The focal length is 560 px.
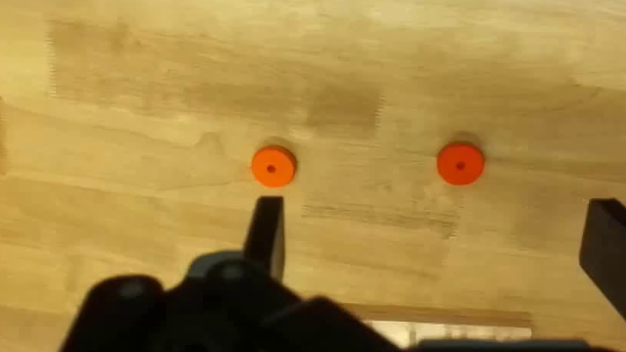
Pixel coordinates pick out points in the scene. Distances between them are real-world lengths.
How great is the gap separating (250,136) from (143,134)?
91 mm

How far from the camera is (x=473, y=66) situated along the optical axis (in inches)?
16.54

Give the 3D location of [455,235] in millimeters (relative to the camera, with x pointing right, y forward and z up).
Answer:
(124, 488, -51)

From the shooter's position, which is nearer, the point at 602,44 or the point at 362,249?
the point at 602,44

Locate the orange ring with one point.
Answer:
[273, 166]

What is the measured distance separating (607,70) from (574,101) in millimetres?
31

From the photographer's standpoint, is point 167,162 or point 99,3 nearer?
point 99,3

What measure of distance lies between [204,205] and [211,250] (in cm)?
4.7

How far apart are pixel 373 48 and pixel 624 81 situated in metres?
0.19

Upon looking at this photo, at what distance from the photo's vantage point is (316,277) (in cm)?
52.4

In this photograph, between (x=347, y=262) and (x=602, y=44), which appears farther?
(x=347, y=262)

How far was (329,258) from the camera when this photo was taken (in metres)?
0.51

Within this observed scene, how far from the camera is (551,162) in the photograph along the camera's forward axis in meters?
0.45

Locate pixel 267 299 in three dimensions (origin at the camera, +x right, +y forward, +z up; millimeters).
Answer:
(-8, 107, -23)

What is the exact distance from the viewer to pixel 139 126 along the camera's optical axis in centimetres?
47.4

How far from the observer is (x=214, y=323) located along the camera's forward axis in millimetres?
113

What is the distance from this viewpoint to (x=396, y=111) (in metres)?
0.44

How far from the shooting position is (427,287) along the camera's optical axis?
51.6cm

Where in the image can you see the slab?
(470, 332)
